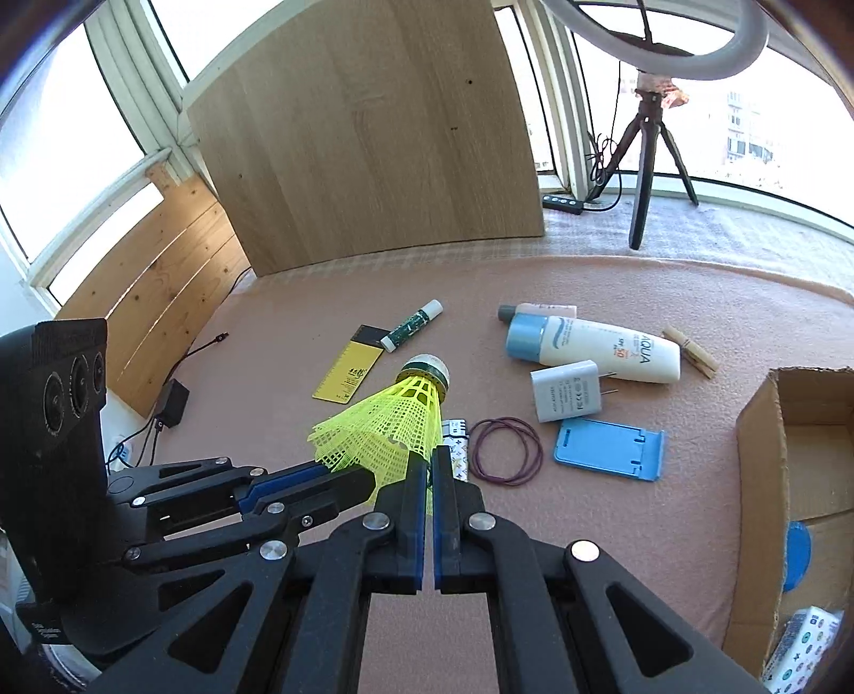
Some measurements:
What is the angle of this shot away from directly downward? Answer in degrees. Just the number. 46
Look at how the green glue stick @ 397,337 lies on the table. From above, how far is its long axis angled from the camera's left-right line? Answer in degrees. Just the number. 37
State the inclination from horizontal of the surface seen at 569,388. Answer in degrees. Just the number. 46
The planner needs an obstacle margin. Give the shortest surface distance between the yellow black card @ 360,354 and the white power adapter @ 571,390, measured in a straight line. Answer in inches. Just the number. 6.5
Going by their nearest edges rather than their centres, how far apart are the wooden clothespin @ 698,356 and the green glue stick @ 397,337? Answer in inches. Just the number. 8.4
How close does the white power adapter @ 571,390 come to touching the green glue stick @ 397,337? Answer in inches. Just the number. 5.5
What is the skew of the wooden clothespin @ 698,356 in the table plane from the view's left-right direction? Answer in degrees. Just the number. 58
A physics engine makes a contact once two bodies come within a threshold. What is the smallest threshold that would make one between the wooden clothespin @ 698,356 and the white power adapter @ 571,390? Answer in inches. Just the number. 3.3
